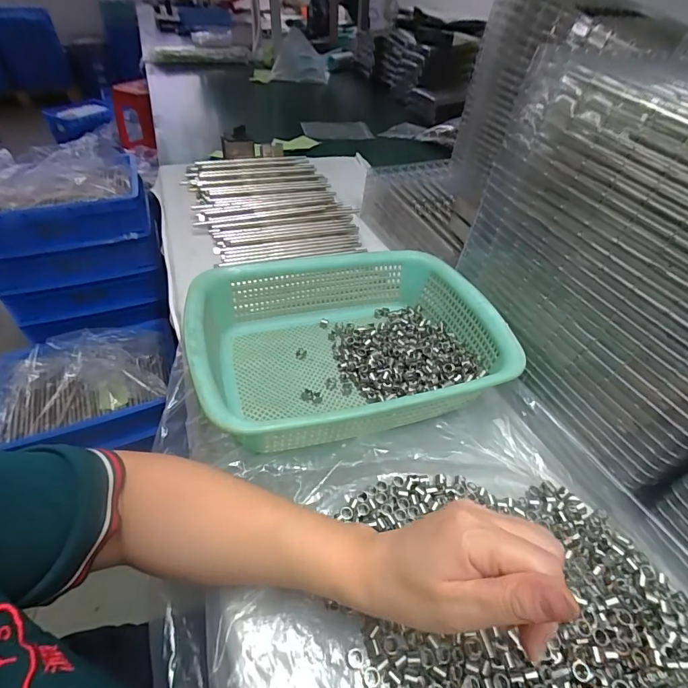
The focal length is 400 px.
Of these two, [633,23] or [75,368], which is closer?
[633,23]

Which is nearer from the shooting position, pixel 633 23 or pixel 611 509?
pixel 611 509

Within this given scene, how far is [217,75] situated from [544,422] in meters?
1.635

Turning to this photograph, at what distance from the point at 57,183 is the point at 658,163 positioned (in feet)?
3.845

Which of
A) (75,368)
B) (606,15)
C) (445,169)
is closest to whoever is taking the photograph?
(606,15)

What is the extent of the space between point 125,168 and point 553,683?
1298mm

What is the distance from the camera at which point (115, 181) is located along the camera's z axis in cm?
103.0

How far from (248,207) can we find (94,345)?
2.021 ft

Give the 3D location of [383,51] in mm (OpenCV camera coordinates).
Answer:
(124, -920, 1259)

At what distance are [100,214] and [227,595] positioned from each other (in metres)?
1.010

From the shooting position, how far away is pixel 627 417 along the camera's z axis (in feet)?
1.042

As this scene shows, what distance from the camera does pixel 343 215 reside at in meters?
0.688

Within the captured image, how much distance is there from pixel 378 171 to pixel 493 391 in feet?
1.415

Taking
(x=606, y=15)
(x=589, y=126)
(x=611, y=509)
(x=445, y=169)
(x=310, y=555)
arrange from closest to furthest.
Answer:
(x=310, y=555)
(x=589, y=126)
(x=611, y=509)
(x=606, y=15)
(x=445, y=169)

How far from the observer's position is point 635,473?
32.1 centimetres

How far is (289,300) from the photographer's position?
1.547 ft

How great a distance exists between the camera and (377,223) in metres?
0.678

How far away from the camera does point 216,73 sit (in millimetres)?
1447

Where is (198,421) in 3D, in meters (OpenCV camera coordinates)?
(-0.136, 0.073, 0.375)

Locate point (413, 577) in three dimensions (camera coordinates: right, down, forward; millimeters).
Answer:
(36, 121, 207)

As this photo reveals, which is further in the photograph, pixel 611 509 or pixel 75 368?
pixel 75 368

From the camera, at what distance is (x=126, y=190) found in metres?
1.047

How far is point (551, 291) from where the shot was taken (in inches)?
14.08
